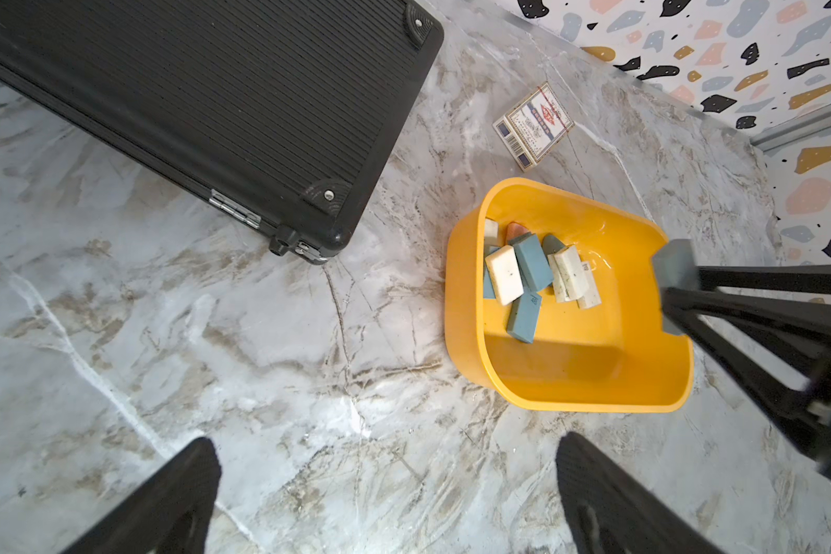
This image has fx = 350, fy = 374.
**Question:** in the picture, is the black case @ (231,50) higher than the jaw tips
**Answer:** yes

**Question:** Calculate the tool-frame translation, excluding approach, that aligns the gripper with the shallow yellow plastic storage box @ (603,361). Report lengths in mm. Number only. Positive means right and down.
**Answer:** [221, 168]

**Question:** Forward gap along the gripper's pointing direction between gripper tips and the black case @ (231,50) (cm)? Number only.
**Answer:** 17.8

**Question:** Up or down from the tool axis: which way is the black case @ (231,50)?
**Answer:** up

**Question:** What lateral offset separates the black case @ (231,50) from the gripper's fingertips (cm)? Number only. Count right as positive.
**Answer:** -9.4

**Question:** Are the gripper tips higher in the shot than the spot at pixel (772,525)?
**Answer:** yes

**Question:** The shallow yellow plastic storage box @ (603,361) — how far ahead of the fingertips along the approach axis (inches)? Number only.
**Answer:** 8.4

